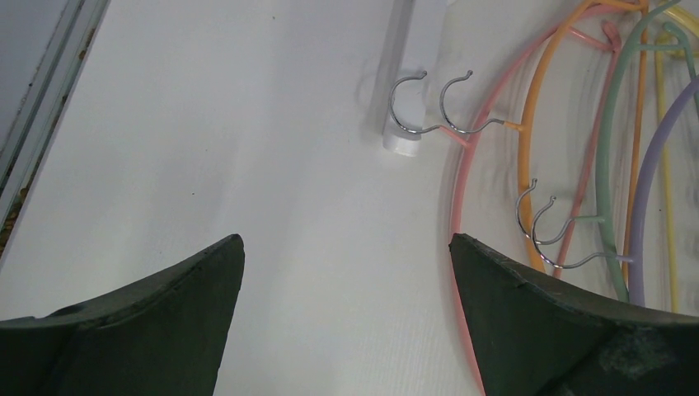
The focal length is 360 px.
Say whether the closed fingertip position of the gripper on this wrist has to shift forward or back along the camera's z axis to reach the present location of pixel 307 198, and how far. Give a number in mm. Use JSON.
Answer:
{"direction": "forward", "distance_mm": 149}

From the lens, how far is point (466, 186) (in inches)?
12.30

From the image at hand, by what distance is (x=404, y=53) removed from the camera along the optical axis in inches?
12.26

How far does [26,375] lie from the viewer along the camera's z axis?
2.11 inches

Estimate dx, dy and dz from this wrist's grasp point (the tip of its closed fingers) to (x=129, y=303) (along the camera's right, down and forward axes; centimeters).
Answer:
(-4.8, 0.5, -7.1)

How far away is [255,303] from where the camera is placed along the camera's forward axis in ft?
0.92

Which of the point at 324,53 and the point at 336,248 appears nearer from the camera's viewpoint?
the point at 336,248

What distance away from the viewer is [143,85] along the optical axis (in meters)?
0.30

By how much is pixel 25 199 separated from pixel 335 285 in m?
0.26

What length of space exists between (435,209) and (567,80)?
0.19 m

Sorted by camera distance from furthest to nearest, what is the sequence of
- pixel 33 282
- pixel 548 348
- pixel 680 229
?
pixel 680 229
pixel 33 282
pixel 548 348

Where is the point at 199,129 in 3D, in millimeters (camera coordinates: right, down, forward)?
(-129, -60, 301)

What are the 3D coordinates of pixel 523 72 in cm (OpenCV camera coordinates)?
(16.5, -12.2, 33.5)

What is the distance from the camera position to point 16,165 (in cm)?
30.1

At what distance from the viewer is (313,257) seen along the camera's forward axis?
0.29m

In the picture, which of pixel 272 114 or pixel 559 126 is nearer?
pixel 272 114

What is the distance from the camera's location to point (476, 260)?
0.12m

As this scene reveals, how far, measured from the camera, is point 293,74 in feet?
1.04

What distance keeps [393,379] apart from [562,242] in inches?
7.41

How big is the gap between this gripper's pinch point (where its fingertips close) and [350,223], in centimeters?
14.9

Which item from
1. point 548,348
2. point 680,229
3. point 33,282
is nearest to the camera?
point 548,348

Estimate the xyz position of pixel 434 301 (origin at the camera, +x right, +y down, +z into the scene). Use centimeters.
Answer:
(7.0, 8.4, 29.4)

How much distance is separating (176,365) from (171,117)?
0.26 meters

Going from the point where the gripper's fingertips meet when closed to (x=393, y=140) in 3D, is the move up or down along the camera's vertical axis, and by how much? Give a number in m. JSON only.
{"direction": "up", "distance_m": 0.067}

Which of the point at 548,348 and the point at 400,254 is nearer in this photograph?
the point at 548,348

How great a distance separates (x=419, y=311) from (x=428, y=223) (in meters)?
0.07

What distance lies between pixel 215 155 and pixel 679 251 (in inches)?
16.61
